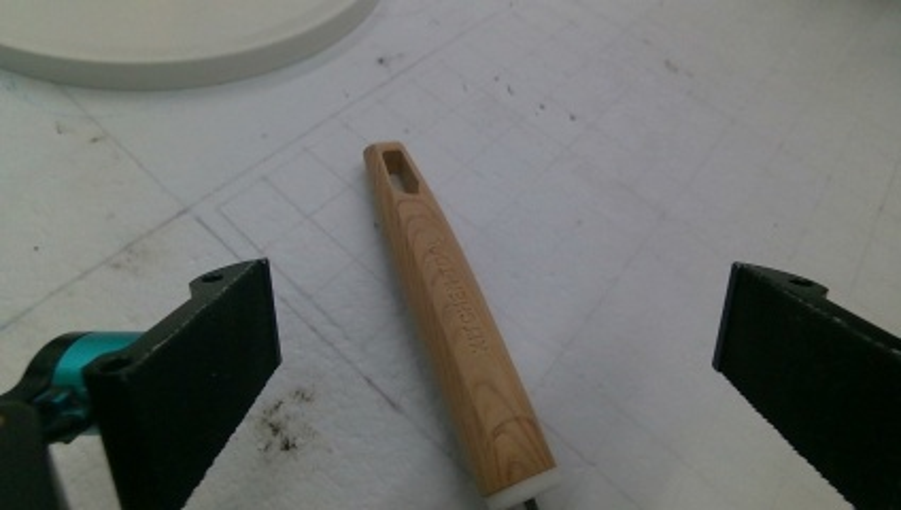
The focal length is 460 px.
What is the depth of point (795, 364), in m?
0.077
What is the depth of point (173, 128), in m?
0.171
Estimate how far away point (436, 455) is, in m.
0.128
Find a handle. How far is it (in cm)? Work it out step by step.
Pixel: (457, 319)
Opposite edges: (420, 336), (488, 307)
Span in the image = √((488 - 420)² + (336 - 307)²) = 74 px
Physical span ≈ 2.2 cm
Depth = focal length · physical span / span in the image = 460 · 2.2 / 74 = 13.7 cm
